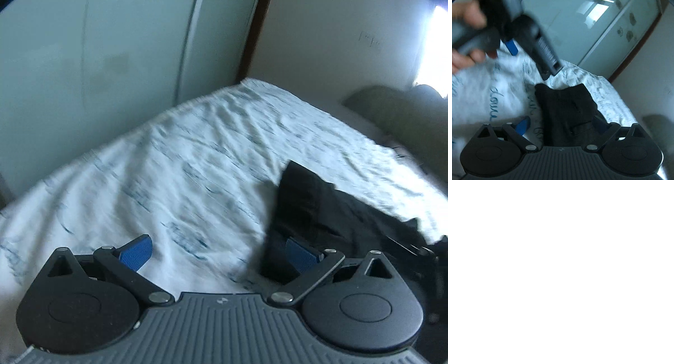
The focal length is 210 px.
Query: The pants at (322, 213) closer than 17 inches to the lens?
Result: yes
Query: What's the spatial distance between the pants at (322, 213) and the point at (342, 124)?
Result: 19.7 inches
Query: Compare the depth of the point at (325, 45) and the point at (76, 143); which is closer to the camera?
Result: the point at (76, 143)
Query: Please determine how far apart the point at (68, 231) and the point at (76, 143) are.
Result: 19.0 inches
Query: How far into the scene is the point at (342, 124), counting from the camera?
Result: 22.0 inches
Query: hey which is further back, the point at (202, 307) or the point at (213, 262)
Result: the point at (213, 262)
